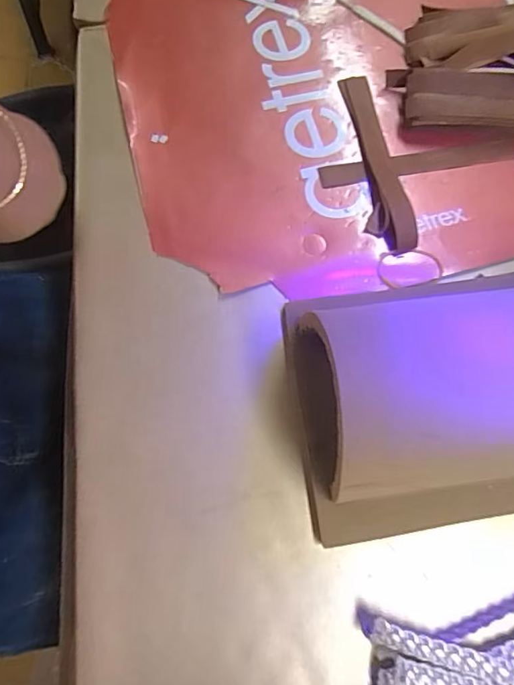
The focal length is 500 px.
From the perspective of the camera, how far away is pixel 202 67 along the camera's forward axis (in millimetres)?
425

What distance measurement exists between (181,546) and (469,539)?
188 mm

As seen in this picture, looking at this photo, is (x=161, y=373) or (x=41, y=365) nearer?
(x=161, y=373)

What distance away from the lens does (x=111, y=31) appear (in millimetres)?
427

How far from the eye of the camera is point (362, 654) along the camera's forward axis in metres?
0.354

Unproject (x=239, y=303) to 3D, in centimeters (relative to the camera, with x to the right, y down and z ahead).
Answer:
(-1.3, -3.3, 38.6)

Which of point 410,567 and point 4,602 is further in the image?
point 4,602

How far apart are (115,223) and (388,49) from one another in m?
0.303

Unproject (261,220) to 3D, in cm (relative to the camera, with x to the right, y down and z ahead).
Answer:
(0.4, -10.1, 39.4)

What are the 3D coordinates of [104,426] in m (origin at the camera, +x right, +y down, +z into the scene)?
(-0.105, 0.053, 0.369)

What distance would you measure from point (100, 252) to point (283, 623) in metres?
0.278

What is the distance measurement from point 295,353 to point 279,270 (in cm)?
6.7

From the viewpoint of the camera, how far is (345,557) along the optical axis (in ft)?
1.164

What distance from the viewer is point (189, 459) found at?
0.367 meters

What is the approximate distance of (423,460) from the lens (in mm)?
340

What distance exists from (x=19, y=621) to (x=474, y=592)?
350 millimetres

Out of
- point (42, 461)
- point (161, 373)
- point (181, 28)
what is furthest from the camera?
point (42, 461)

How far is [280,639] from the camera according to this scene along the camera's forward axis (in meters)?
0.347

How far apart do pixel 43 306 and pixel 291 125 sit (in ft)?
0.981

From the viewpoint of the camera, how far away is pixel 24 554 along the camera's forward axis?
0.461m

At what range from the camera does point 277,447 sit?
0.366 metres

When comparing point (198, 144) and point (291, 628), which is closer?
point (291, 628)

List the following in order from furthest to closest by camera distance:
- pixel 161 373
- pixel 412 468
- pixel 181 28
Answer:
pixel 181 28 > pixel 161 373 > pixel 412 468
